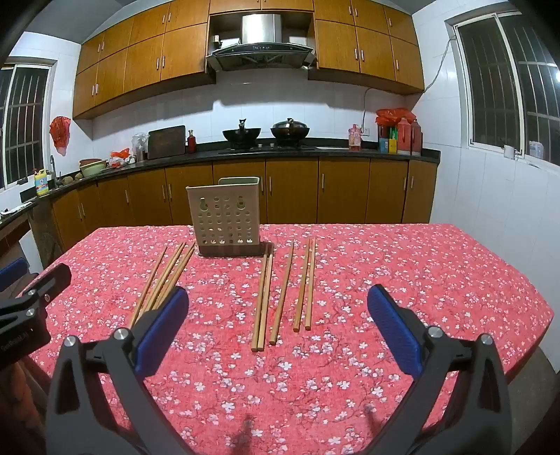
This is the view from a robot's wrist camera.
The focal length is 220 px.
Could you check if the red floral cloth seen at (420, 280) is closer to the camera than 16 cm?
no

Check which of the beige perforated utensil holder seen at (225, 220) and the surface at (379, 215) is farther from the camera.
the surface at (379, 215)

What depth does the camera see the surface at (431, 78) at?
about 127.8 cm

